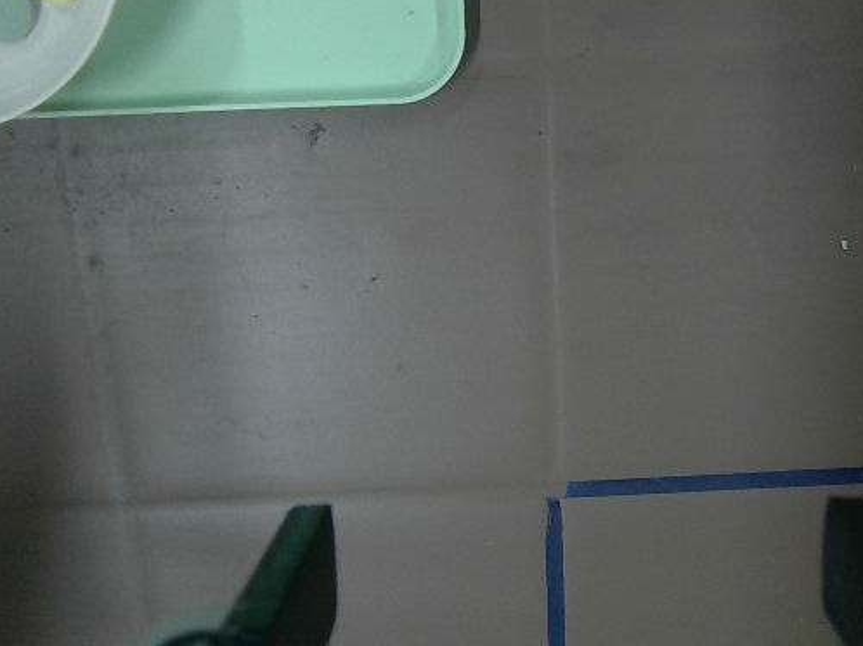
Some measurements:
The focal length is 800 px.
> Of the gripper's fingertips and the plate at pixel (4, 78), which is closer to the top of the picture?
The plate at pixel (4, 78).
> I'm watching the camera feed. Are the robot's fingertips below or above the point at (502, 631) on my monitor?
Above.
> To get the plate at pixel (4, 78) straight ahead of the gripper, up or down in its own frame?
Up.
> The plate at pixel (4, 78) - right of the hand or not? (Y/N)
N.
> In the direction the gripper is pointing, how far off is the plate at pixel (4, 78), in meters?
~0.253 m.
